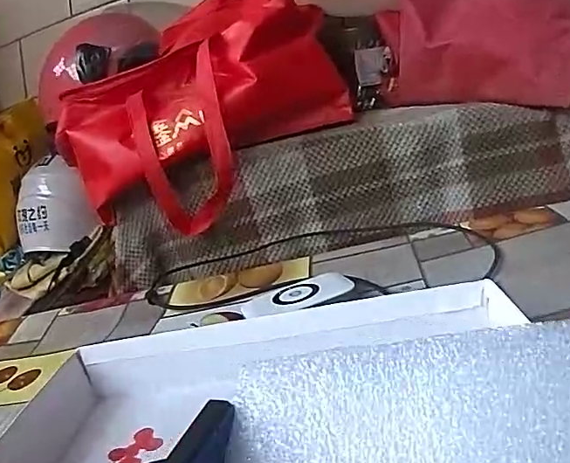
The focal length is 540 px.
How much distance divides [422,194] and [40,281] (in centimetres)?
59.0

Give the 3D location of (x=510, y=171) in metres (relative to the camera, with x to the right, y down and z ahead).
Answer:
(0.264, -0.074, 0.598)

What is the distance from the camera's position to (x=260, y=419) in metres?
0.11

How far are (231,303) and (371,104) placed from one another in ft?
1.30

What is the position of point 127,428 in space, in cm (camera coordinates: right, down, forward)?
(-10.7, 12.2, 32.3)

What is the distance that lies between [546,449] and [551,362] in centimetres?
1.8

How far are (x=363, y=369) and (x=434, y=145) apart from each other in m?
0.55

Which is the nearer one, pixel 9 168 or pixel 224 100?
pixel 224 100

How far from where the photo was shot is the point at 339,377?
0.362 feet

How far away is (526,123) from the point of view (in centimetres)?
57.8

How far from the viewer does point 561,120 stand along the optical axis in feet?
1.84

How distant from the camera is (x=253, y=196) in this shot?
0.68 meters

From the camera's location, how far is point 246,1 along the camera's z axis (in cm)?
68.8

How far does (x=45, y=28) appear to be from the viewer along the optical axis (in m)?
1.00

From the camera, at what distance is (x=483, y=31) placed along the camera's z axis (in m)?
0.57

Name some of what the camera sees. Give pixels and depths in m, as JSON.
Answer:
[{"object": "foam block", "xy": [443, 454], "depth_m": 0.093}]

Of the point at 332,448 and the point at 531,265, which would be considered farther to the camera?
the point at 531,265
